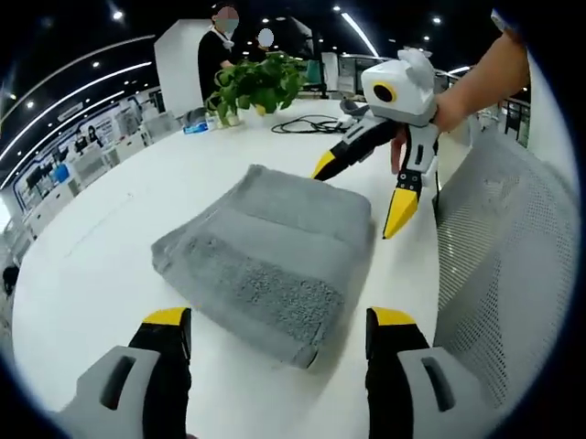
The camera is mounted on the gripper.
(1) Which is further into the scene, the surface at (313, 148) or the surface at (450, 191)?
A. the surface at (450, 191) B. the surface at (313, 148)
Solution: B
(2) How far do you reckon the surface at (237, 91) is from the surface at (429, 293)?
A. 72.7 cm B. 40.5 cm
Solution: A
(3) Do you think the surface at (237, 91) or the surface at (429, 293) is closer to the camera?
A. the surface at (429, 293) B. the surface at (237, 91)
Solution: A
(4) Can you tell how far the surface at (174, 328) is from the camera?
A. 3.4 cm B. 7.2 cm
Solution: B
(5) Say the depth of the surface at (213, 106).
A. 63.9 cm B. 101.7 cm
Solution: A
